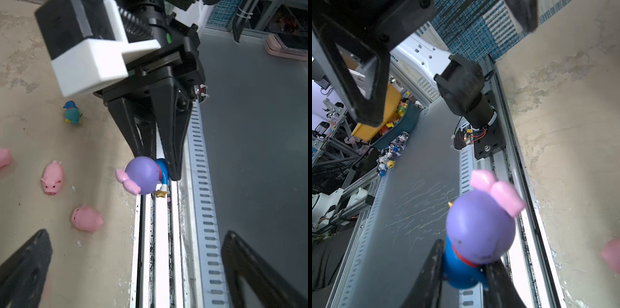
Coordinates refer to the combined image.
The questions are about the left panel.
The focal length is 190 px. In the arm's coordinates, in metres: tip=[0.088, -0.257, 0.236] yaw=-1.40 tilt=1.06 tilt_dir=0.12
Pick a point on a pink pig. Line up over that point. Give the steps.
Pink pig: pixel (87, 218)
Spot straight below the gripper: (120, 259)
Error right in the image ≈ -0.053 m
Error up in the image ≈ 0.048 m
Image right, in the arm's axes = (cos(yaw), sin(yaw)) = (cos(-1.40), sin(-1.40)) = (0.170, -0.985)
Image up, in the arm's axes = (-sin(yaw), cos(yaw)) = (0.985, 0.170)
Move = error right · image right + error up · image up = -0.053 · (0.170, -0.985) + 0.048 · (0.985, 0.170) = (0.038, 0.060) m
Goal = tip + move = (0.088, -0.257) + (0.038, 0.060) = (0.126, -0.197) m
Length of the move = √(0.038² + 0.060²) = 0.071 m
Lined up before the move (within 0.02 m)? 0.071 ≥ 0.02, so no
